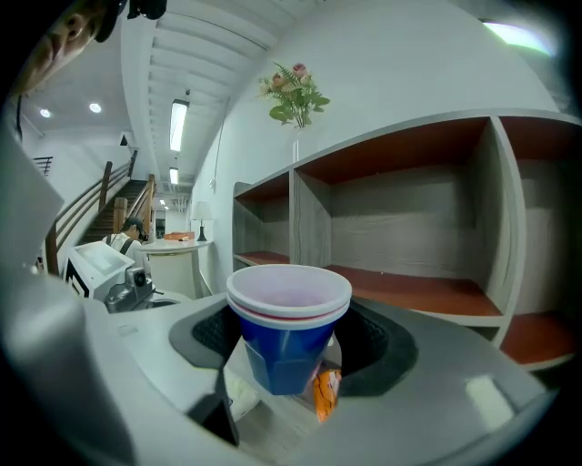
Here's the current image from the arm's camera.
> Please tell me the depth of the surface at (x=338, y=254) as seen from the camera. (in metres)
0.320 metres.
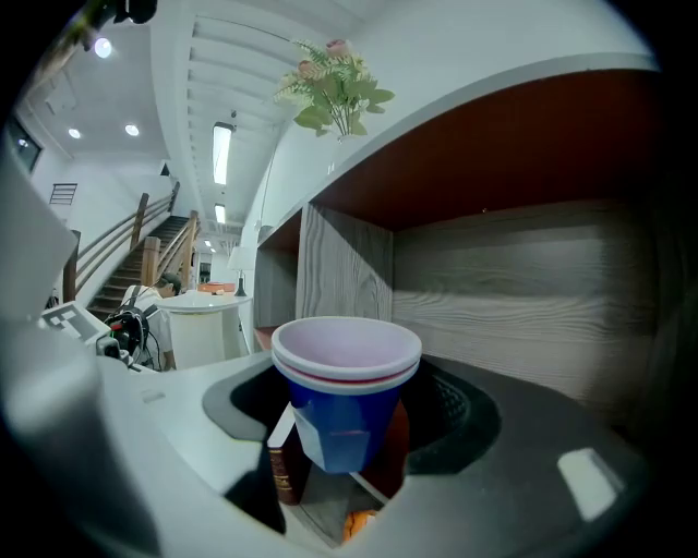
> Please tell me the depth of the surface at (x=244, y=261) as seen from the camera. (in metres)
1.063 metres.
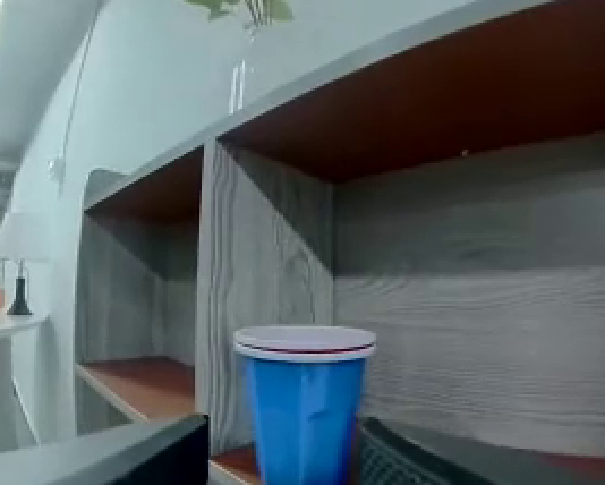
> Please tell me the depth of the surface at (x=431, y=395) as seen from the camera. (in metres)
0.230 metres.
